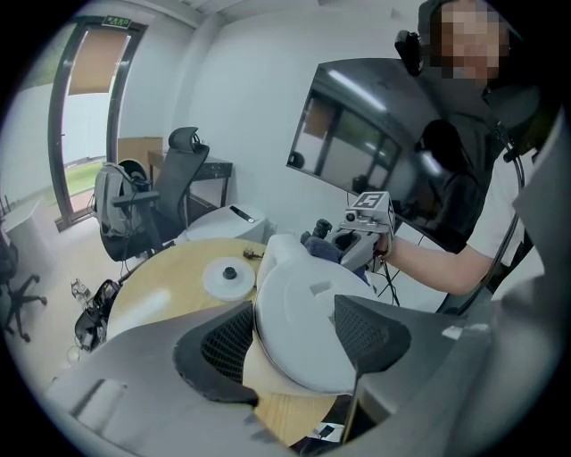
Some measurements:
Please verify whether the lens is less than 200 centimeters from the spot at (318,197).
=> Yes
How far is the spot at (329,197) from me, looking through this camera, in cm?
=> That's 96.7 centimeters.
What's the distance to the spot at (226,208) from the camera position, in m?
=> Estimated at 1.100 meters.
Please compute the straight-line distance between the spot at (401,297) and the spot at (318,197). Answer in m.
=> My estimate is 1.117 meters.
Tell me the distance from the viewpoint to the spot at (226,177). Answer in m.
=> 1.164 meters.
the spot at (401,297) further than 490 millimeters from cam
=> Yes
